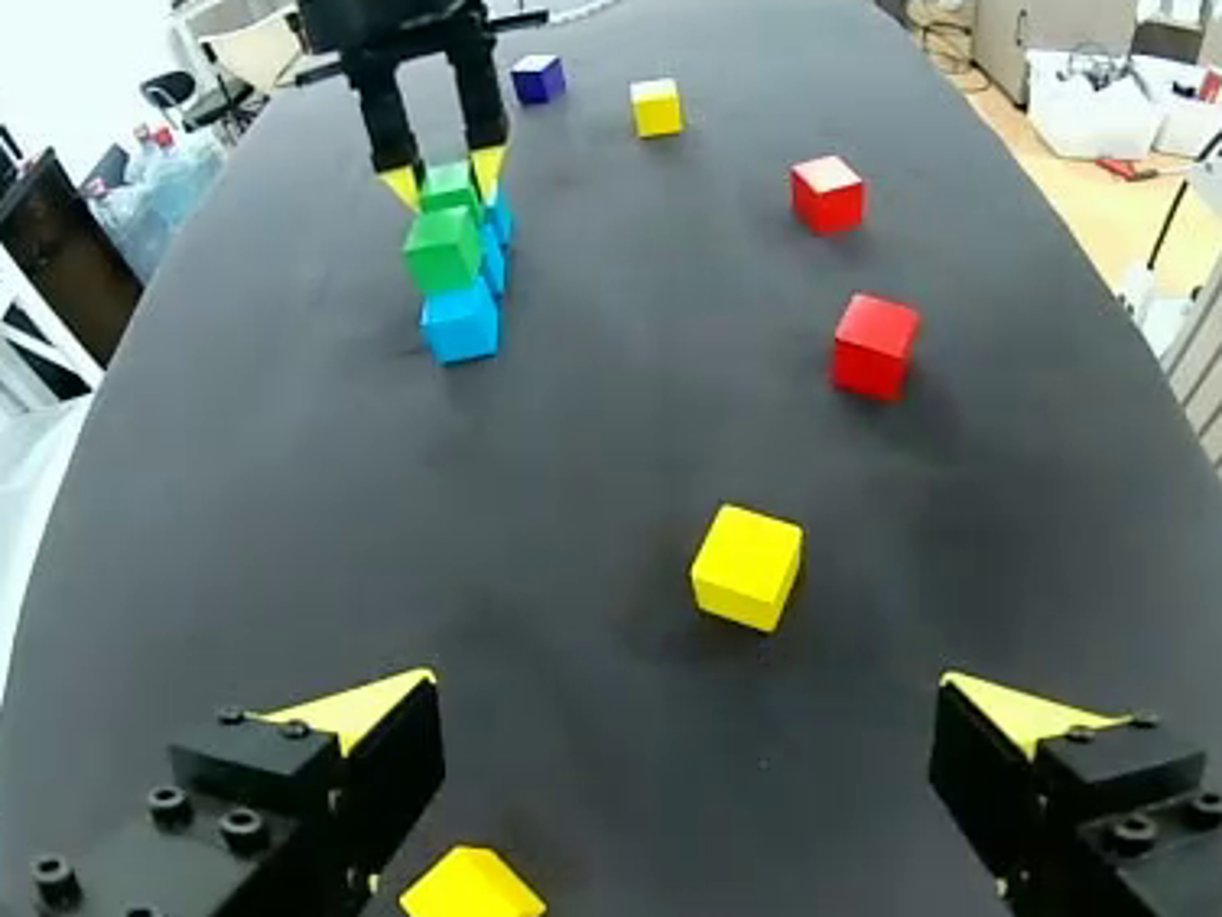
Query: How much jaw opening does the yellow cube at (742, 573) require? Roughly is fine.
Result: 3 centimetres
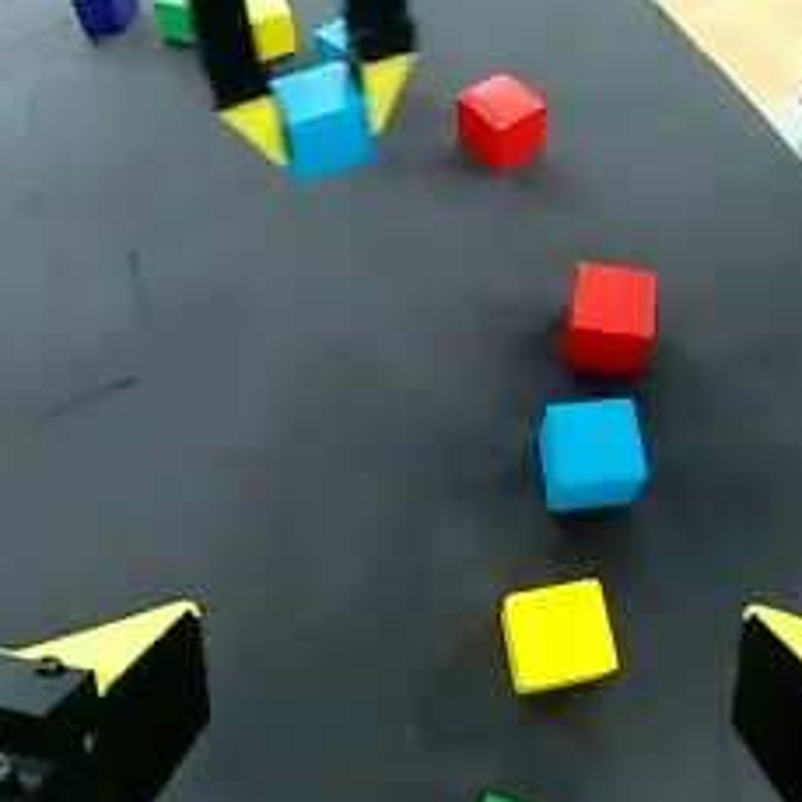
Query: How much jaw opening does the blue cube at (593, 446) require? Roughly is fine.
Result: 3 centimetres
